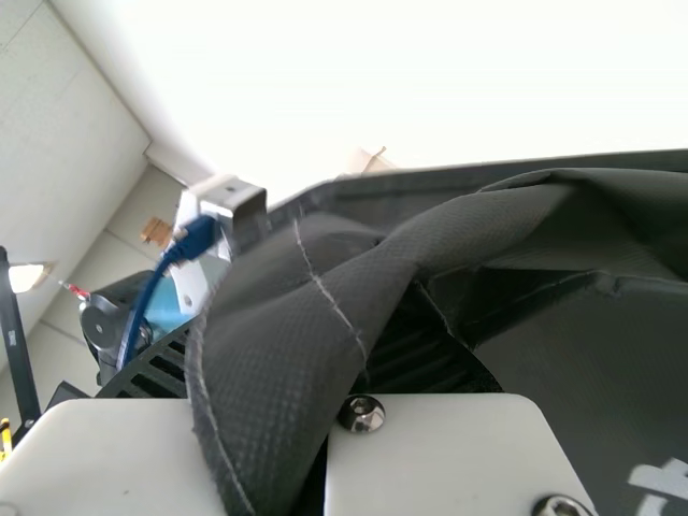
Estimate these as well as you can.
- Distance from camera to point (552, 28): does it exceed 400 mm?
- yes
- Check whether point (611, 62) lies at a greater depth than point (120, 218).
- no
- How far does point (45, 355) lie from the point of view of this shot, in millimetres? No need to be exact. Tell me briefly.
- Maybe 3575 mm.
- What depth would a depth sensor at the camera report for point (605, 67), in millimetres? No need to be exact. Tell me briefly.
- Looks like 497 mm.
